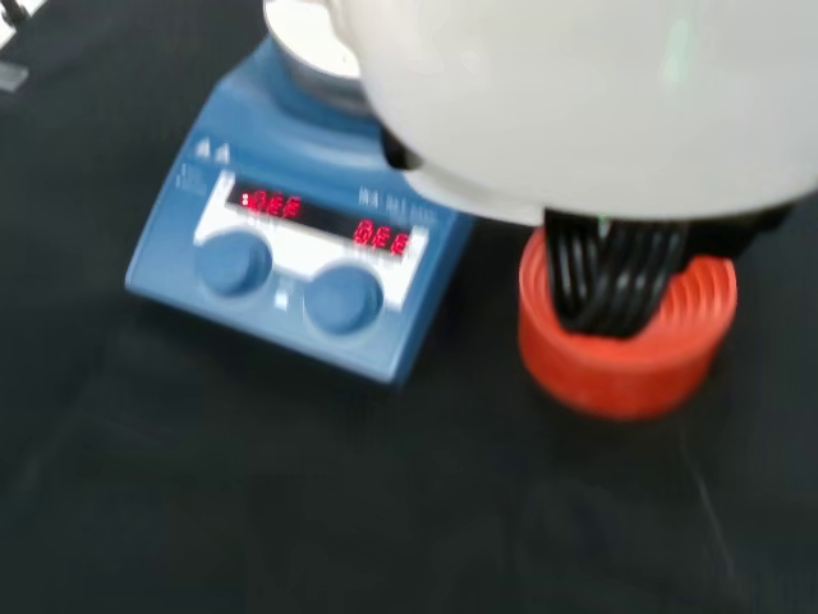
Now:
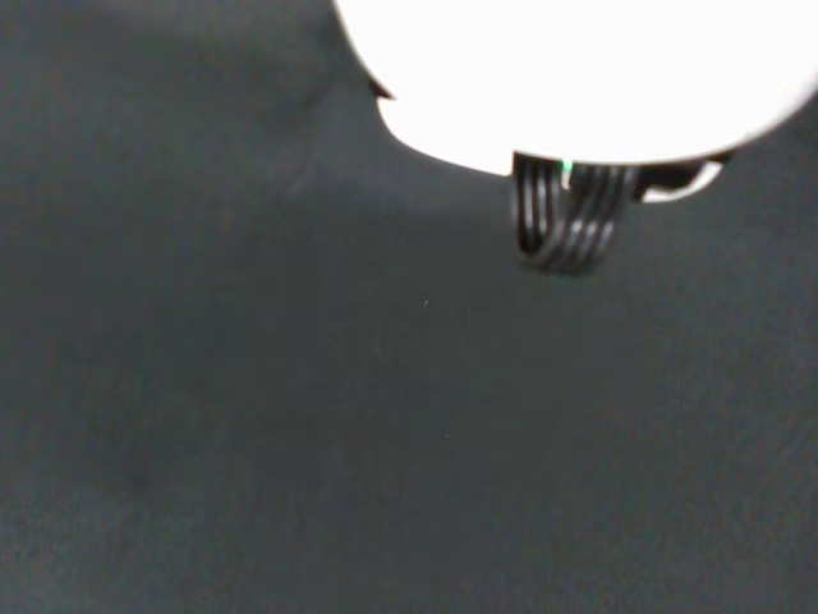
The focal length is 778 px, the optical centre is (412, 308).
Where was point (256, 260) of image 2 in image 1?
[20, 510]
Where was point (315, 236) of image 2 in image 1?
[72, 493]
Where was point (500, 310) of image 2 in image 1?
[196, 581]
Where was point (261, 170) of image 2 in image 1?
[51, 430]
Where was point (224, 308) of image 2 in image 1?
out of view
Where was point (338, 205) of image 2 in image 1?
[99, 467]
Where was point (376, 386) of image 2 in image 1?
out of view
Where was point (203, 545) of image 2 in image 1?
out of view
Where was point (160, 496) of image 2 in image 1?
out of view
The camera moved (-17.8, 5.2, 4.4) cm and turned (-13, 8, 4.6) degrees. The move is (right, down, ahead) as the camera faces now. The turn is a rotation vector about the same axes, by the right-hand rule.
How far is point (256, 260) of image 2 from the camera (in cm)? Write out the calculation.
In image 1: (20, 510)
Lens distortion: small
With the camera's turn undone = (20, 510) rotated by (13, -8, -4.6) degrees = (-97, 374)
Shift in x = -97 - 256 = -353 px
Pixels from centre = -97 - 412 = -509 px
Depth = (focal length * move right - pixels from centre * move ahead) / shift = (778 * (-17.8) - (-509) * 4.4) / (-353) = (-13848.4 - (-2239.6)) / (-353) = -11608.8 / (-353) = 32.9 cm
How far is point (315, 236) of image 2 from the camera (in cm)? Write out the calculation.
In image 1: (72, 493)
Lens distortion: small
With the camera's turn undone = (72, 493) rotated by (13, -8, -4.6) degrees = (-43, 352)
Shift in x = -43 - 315 = -358 px
Pixels from centre = -43 - 412 = -455 px
Depth = (focal length * move right - pixels from centre * move ahead) / shift = (778 * (-17.8) - (-455) * 4.4) / (-358) = (-13848.4 - (-2002)) / (-358) = -11846.4 / (-358) = 33.1 cm
